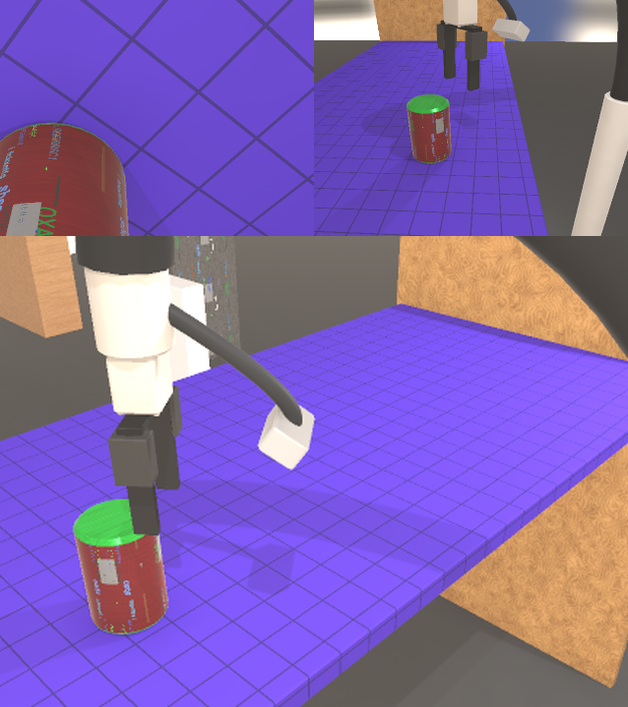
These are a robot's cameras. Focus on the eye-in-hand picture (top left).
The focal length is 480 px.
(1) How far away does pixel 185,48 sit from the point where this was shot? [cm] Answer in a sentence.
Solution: Seen from the camera, pixel 185,48 lies at a depth of 22 cm.
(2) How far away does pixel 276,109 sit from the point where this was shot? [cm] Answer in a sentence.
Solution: Seen from the camera, pixel 276,109 lies at a depth of 24 cm.
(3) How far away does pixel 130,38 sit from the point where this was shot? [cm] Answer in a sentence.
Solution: Seen from the camera, pixel 130,38 lies at a depth of 22 cm.
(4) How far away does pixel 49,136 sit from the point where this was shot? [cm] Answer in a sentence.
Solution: Seen from the camera, pixel 49,136 lies at a depth of 22 cm.
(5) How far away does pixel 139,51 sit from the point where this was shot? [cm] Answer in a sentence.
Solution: Seen from the camera, pixel 139,51 lies at a depth of 22 cm.
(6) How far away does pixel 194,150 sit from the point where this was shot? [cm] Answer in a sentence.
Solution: Seen from the camera, pixel 194,150 lies at a depth of 25 cm.
